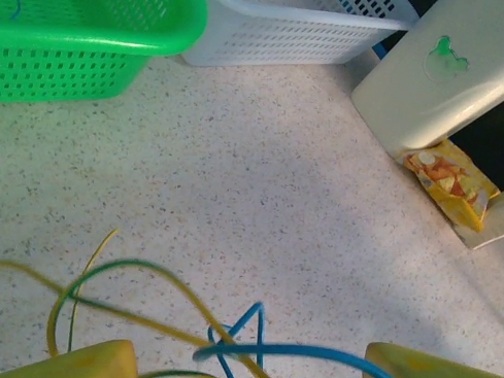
If air were blown at the yellow packet at pixel [462, 191] from the photo's middle outward, which way would the yellow packet at pixel [462, 191] be pushed, left or right?
right
Which side edge of the image is the yellow packet at pixel [462, 191] not close to, right or left?
left
